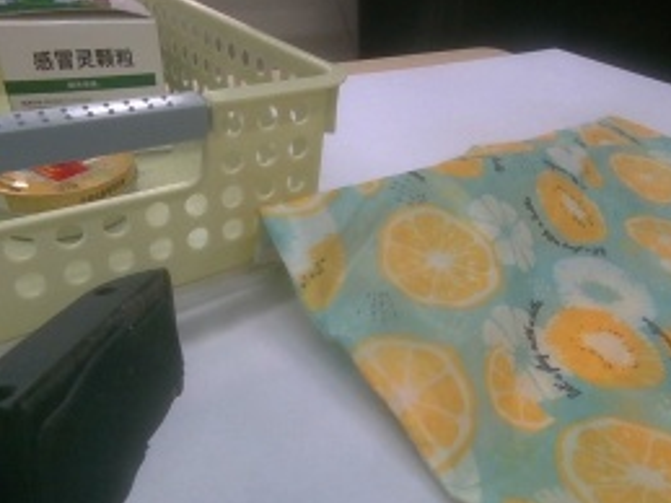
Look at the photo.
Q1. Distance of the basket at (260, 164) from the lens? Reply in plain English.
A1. The distance between the lens and the basket at (260, 164) is 9.0 inches.

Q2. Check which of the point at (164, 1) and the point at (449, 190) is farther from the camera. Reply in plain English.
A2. For the point at (164, 1) versus the point at (449, 190), the deeper object is the point at (164, 1).

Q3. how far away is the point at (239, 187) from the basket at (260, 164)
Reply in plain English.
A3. Taking depth into account, the basket at (260, 164) and the point at (239, 187) are 0.5 inches apart.

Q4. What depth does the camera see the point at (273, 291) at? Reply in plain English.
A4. The range from the camera to the point at (273, 291) is 9.6 inches.

